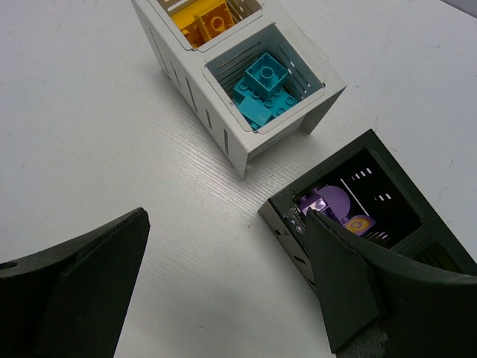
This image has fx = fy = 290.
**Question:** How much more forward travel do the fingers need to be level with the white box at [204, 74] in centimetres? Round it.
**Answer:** About 15cm

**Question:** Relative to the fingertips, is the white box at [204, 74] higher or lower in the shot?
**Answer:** Higher

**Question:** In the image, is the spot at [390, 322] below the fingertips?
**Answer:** Yes

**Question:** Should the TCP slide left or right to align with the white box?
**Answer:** Left

